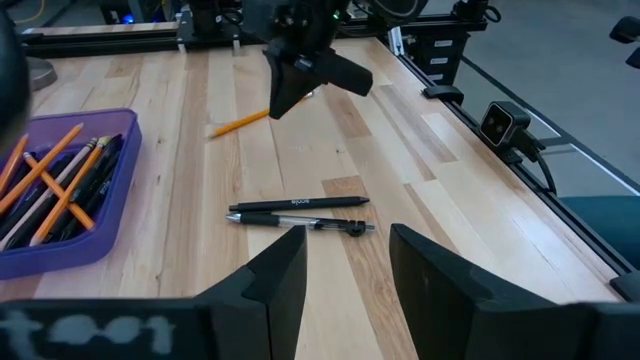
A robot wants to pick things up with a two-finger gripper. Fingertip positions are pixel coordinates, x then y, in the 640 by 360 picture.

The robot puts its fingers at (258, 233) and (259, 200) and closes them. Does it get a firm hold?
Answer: Yes

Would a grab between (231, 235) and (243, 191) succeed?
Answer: No

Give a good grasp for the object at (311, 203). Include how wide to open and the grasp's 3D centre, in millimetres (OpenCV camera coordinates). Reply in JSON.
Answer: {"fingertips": [[298, 196], [301, 229]], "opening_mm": 45, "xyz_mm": [-23, 30, 334]}

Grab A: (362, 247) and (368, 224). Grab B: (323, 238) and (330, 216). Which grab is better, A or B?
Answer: B

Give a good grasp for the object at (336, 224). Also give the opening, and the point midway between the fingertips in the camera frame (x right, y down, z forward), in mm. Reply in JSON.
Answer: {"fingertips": [[339, 242], [344, 215]], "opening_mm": 34, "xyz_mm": [20, 45, 320]}

